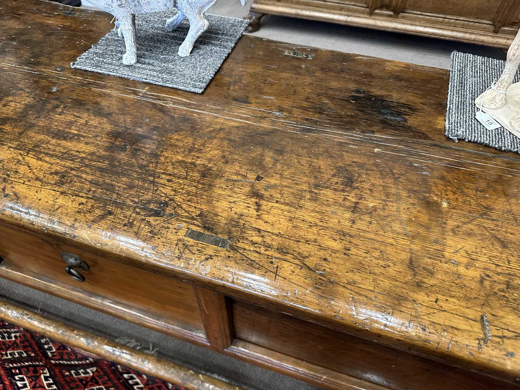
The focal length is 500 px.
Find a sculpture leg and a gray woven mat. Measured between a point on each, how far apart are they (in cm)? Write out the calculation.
Sculpture leg: at (129, 38), depth ≈ 108.6 cm
Gray woven mat: at (166, 52), depth ≈ 114.0 cm
Offset across the image ≈ 7.1 cm
Depth offset = 114.0 − 108.6 = 5.4 cm
Straight-line distance = √(offset across the image² + depth offset²) = √(7.1² + 5.4²) = 8.9 cm
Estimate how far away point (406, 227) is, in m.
0.836
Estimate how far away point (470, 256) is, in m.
0.801
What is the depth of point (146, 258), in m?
0.815
